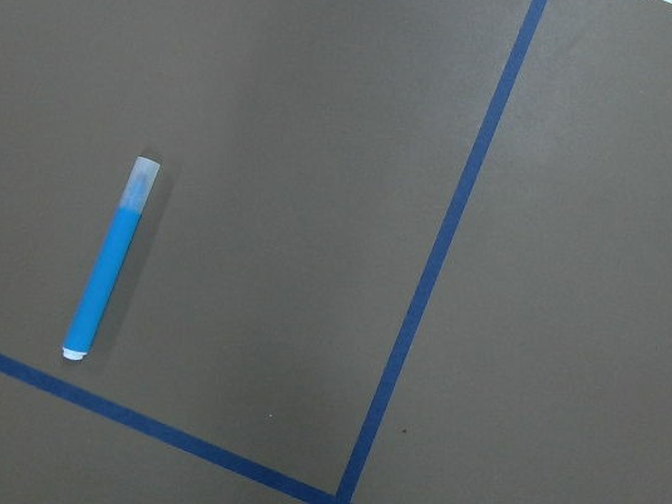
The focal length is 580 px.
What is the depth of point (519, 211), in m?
0.392
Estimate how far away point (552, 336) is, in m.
0.379
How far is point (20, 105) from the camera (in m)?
0.390
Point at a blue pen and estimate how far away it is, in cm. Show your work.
Position in the image: (85, 322)
Endpoints: (71, 359), (150, 159)
Span in pixels = sqrt((150 - 71)^2 + (359 - 159)^2) = 215 px
True span: about 13.3 cm
Distance from the camera = focal length * true span / span in pixels = 580 * 13.3 / 215 = 35.9 cm
